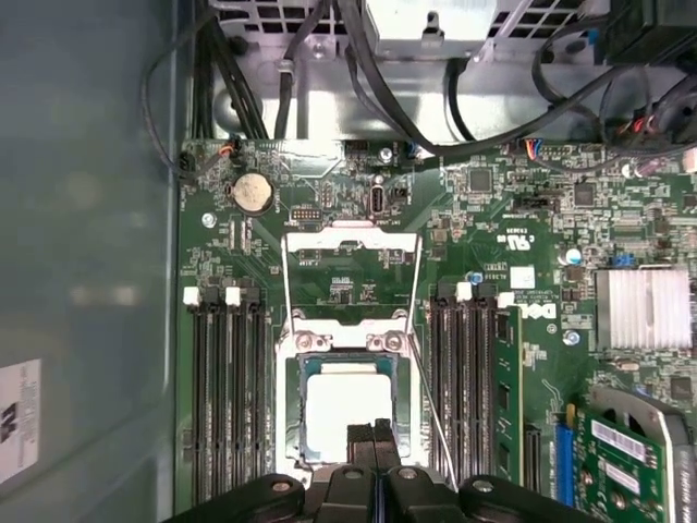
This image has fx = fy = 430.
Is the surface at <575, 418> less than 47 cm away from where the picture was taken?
yes

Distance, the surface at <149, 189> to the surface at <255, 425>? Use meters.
0.129 m

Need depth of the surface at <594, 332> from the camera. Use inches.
9.2 in

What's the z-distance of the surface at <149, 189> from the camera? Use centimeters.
20.1 cm

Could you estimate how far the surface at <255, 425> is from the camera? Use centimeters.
22.4 cm

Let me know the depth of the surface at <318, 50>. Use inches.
9.8 in

